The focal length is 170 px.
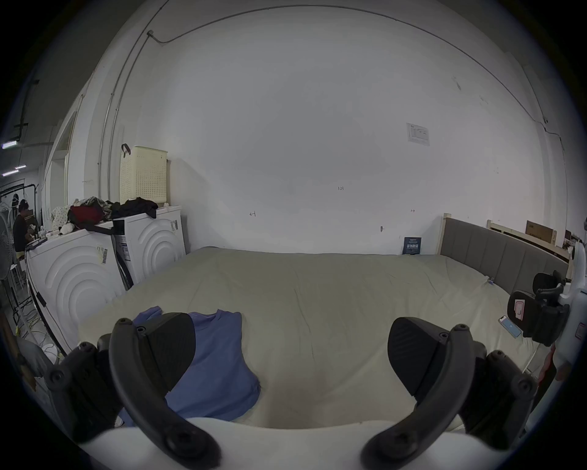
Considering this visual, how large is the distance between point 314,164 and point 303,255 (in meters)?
0.637

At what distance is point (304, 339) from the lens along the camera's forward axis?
45.2 cm

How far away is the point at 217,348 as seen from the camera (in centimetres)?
38.9

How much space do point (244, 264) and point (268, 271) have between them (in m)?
0.171

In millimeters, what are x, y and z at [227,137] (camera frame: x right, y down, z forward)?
(-516, -759, 1135)

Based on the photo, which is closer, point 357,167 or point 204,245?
point 357,167

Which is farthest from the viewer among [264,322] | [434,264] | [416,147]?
[416,147]

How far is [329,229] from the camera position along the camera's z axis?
1.239 metres

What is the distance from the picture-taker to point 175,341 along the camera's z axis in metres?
0.061

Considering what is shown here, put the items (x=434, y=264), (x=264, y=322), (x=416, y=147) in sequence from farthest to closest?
(x=416, y=147) → (x=434, y=264) → (x=264, y=322)

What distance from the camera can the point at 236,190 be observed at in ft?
4.032

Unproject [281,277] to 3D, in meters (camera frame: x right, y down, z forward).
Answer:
(-0.061, 0.205, 0.838)

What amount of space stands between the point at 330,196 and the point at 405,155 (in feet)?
2.283

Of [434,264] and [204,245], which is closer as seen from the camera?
[434,264]

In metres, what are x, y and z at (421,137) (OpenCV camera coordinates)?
(1.029, -0.789, 1.001)

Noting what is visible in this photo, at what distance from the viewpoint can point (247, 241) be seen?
1.314 meters

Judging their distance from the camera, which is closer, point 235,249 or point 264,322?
point 264,322

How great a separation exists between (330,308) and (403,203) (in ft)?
3.396

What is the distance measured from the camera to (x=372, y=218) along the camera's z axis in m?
1.198

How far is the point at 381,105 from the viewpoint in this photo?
978 millimetres

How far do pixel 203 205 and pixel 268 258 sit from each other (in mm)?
723

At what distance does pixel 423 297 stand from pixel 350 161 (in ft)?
3.178

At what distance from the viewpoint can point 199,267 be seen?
89.3cm
